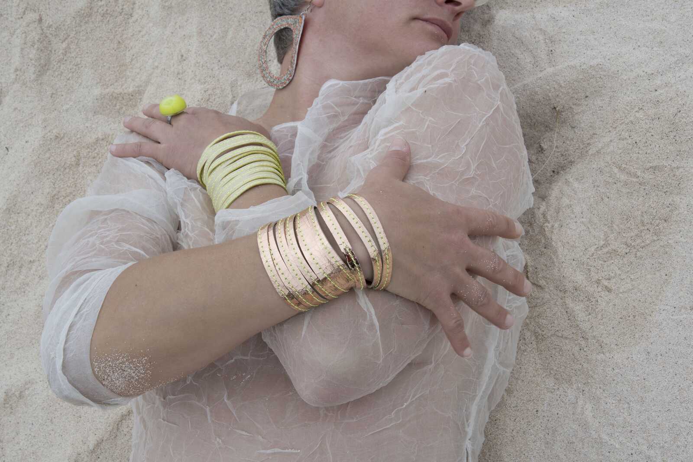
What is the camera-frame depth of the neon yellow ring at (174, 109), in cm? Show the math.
Edges: (161, 115), (181, 97)
Actual size across the line of sight ≈ 2.5 cm
Size in the image = sqrt((181 - 161)^2 + (115 - 97)^2) = 27 px
Focal length ≈ 920 px
Distance = focal length * actual size / size in the image = 920 * 2.5 / 27 = 85.2 cm
